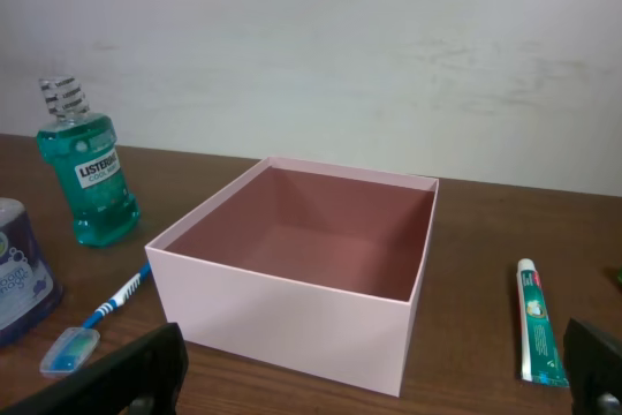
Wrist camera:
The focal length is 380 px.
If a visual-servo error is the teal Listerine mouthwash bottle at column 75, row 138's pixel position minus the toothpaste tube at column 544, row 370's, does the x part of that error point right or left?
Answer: left
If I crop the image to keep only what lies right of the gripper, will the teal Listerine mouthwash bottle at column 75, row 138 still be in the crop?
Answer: no
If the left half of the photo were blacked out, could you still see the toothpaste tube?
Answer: yes
